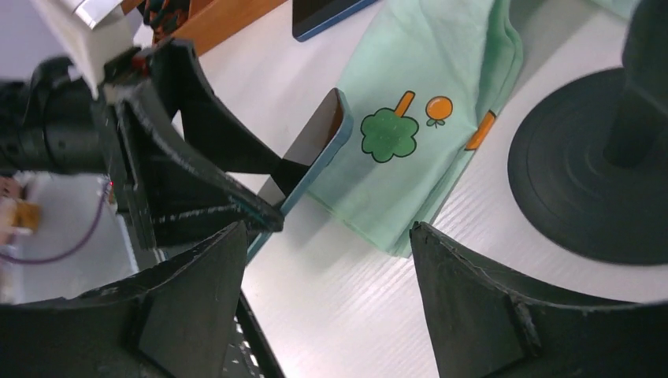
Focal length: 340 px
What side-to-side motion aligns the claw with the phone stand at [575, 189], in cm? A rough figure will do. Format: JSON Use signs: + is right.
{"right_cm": 14}

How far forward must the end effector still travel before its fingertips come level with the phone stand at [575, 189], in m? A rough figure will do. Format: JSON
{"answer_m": 0.04}

